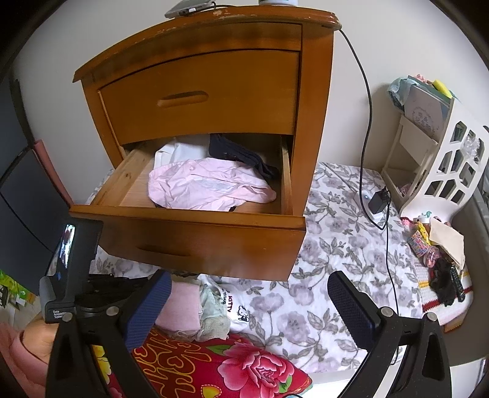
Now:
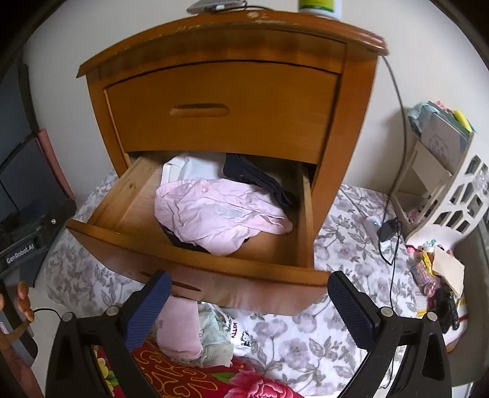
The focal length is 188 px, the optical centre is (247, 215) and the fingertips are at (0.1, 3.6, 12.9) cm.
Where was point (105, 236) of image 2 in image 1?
[105, 210]
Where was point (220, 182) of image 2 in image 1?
[206, 161]
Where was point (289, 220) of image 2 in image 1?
[272, 189]
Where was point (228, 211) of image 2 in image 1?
[214, 184]
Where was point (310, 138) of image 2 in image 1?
[282, 111]
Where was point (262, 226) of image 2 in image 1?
[247, 196]
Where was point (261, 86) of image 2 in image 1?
[232, 71]
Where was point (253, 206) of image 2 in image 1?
[237, 179]
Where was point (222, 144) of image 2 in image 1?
[205, 126]
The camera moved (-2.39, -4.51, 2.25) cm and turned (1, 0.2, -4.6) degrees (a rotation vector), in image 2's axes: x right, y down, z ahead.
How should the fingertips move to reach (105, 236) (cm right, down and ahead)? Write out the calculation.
Match in image 1: (105, 210)
Lens distortion: too large to triangulate
Estimated depth: about 18.6 cm
Right of the camera: about -17.9 cm
Down from the camera: about 2.6 cm
Offset = (right, down, depth) - fingertips = (-17.9, 2.6, 18.6) - (0.1, 3.6, 12.9) = (-18.0, -1.0, 5.7) cm
Between the fingers? no
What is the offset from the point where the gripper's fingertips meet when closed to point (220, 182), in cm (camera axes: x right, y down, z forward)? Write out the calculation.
Match in image 1: (206, 161)
Lens distortion: too large to triangulate
Estimated depth: about 31.5 cm
Right of the camera: about -4.7 cm
Down from the camera: about -5.6 cm
Offset = (right, down, depth) - fingertips = (-4.7, -5.6, 31.5) - (0.1, 3.6, 12.9) = (-4.8, -9.2, 18.6) cm
Between the fingers? no
